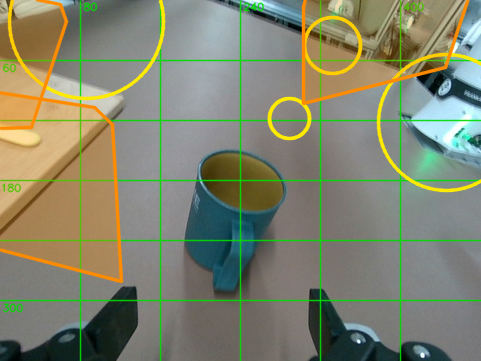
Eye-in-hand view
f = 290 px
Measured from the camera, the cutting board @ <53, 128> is 35.0 cm away.
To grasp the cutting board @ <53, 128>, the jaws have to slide left.
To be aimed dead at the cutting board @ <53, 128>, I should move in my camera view up.
